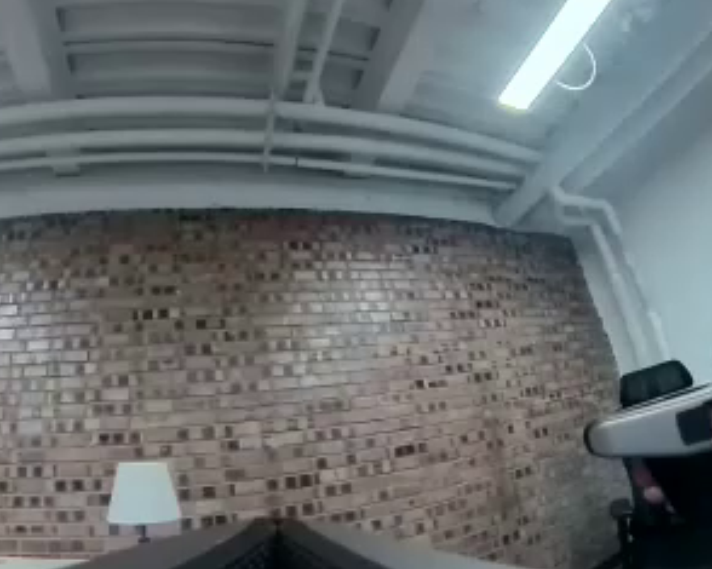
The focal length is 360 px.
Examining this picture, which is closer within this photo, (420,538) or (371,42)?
(420,538)

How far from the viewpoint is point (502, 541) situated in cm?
158.4

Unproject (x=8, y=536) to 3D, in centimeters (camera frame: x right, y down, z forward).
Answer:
(-129.5, 95.1, 78.3)

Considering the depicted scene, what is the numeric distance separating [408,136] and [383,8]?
704mm

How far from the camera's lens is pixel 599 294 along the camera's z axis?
275.4cm

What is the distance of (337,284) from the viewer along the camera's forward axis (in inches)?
74.69

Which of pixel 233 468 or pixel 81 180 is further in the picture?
pixel 81 180

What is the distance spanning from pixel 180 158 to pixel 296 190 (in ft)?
2.281

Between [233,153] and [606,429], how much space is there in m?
1.886

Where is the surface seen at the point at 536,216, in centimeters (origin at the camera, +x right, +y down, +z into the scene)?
(136.3, -52.4, 274.8)

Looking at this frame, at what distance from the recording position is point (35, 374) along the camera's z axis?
1.121 metres

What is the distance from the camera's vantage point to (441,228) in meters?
2.412

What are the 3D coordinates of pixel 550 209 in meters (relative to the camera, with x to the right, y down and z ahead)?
(1.374, -0.542, 2.542)

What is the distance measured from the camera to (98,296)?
1386mm

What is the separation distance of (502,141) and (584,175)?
2.384ft

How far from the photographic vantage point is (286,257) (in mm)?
1858

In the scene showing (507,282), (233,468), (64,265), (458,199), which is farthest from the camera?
(458,199)

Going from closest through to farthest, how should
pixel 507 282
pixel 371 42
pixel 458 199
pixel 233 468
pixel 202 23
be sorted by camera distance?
pixel 233 468, pixel 202 23, pixel 371 42, pixel 507 282, pixel 458 199

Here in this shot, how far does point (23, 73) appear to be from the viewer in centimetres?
108.0

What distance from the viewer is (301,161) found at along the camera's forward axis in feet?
6.291

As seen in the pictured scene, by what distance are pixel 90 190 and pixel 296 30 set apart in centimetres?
130.8

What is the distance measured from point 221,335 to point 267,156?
3.086 ft
